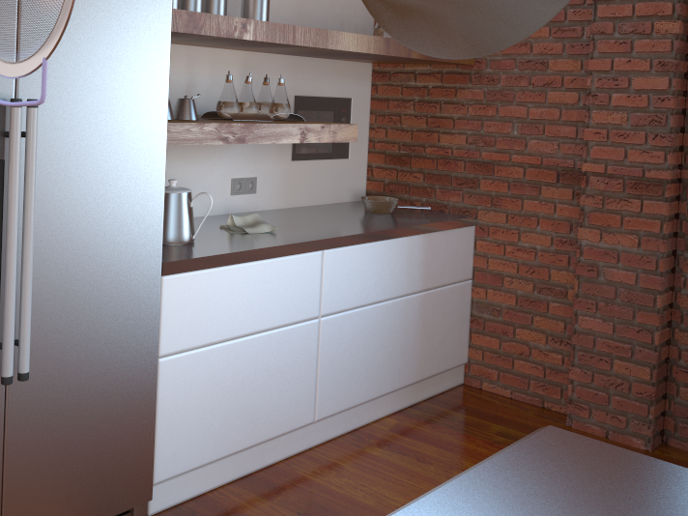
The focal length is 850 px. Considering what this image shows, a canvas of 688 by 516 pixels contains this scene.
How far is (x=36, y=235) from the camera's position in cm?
245

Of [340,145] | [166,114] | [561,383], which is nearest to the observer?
[166,114]

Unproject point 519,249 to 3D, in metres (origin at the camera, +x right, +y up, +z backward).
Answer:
(0.86, 0.04, -4.21)

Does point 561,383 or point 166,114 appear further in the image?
point 561,383

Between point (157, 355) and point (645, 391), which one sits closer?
point (157, 355)

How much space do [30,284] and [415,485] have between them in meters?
1.68

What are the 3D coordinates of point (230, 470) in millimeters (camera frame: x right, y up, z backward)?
(-420, -771, -3283)

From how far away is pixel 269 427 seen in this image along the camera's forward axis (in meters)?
3.38

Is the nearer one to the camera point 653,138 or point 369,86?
point 653,138

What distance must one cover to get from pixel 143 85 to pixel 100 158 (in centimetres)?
27

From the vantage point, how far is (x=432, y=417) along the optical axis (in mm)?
4034

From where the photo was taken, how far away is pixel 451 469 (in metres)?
3.52

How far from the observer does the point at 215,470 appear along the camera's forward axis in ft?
10.6

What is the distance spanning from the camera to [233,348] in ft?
10.4

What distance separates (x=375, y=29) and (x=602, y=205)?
1.34m

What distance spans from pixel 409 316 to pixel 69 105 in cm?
204

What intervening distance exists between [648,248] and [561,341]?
694 millimetres

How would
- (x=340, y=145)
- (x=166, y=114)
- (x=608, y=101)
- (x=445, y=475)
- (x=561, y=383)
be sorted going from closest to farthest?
(x=166, y=114), (x=445, y=475), (x=608, y=101), (x=561, y=383), (x=340, y=145)

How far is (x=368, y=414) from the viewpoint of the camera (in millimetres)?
3907

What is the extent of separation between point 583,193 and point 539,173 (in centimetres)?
32

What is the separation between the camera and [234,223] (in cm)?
362

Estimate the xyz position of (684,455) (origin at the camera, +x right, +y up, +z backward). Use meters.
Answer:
(1.44, -0.82, -3.77)

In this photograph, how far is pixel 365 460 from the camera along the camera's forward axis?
3.55 m
